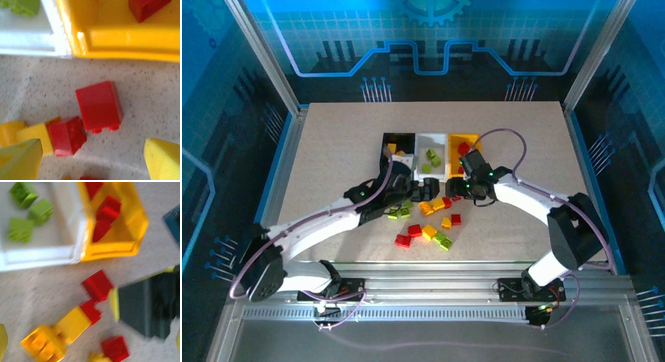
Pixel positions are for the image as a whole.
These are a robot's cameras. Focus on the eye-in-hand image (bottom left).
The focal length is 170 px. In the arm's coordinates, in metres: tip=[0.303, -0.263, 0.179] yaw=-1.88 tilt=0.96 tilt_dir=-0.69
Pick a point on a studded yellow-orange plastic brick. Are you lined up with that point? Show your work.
Studded yellow-orange plastic brick: pixel (41, 346)
Spot straight below the gripper: (37, 337)
Offset right in the image ≈ 0.006 m
Offset up in the image ≈ -0.010 m
Image right, in the arm's axes = (cos(yaw), sin(yaw)) = (cos(-1.88), sin(-1.88)) = (-0.304, -0.953)
Image up, in the arm's axes = (-sin(yaw), cos(yaw)) = (0.953, -0.304)
Move = offset right * image right + offset up * image up = 0.006 * (-0.304, -0.953) + (-0.010) * (0.953, -0.304) = (-0.011, -0.003) m
New position = tip + move = (0.303, -0.263) + (-0.011, -0.003) = (0.292, -0.266) m
Distance to move = sqrt((-0.011)^2 + (-0.003)^2) = 0.011 m
Lined up (within 0.02 m)? 0.011 < 0.02, so yes
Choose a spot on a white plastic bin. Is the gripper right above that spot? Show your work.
White plastic bin: pixel (31, 259)
Spot straight below the gripper: (37, 337)
Offset right in the image ≈ -0.022 m
Offset up in the image ≈ 0.096 m
Image right, in the arm's axes = (cos(yaw), sin(yaw)) = (cos(-1.88), sin(-1.88)) = (-0.304, -0.953)
Image up, in the arm's axes = (-sin(yaw), cos(yaw)) = (0.953, -0.304)
Move = offset right * image right + offset up * image up = -0.022 * (-0.304, -0.953) + 0.096 * (0.953, -0.304) = (0.098, -0.008) m
New position = tip + move = (0.303, -0.263) + (0.098, -0.008) = (0.401, -0.271) m
Distance to move = sqrt(0.098^2 + (-0.008)^2) = 0.098 m
Lined up (within 0.02 m)? 0.098 >= 0.02, so no
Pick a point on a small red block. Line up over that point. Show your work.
Small red block: pixel (91, 310)
Spot straight below the gripper: (37, 337)
Offset right in the image ≈ 0.069 m
Offset up in the image ≈ 0.038 m
Image right, in the arm's axes = (cos(yaw), sin(yaw)) = (cos(-1.88), sin(-1.88)) = (-0.304, -0.953)
Image up, in the arm's axes = (-sin(yaw), cos(yaw)) = (0.953, -0.304)
Move = offset right * image right + offset up * image up = 0.069 * (-0.304, -0.953) + 0.038 * (0.953, -0.304) = (0.015, -0.077) m
New position = tip + move = (0.303, -0.263) + (0.015, -0.077) = (0.318, -0.340) m
Distance to move = sqrt(0.015^2 + (-0.077)^2) = 0.078 m
Already lined up (within 0.02 m)? 0.078 >= 0.02, so no
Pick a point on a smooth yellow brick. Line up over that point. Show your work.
Smooth yellow brick: pixel (73, 323)
Spot straight below the gripper: (37, 337)
Offset right in the image ≈ 0.043 m
Offset up in the image ≈ 0.018 m
Image right, in the arm's axes = (cos(yaw), sin(yaw)) = (cos(-1.88), sin(-1.88)) = (-0.304, -0.953)
Image up, in the arm's axes = (-sin(yaw), cos(yaw)) = (0.953, -0.304)
Move = offset right * image right + offset up * image up = 0.043 * (-0.304, -0.953) + 0.018 * (0.953, -0.304) = (0.004, -0.046) m
New position = tip + move = (0.303, -0.263) + (0.004, -0.046) = (0.307, -0.309) m
Distance to move = sqrt(0.004^2 + (-0.046)^2) = 0.046 m
Already lined up (within 0.02 m)? 0.046 >= 0.02, so no
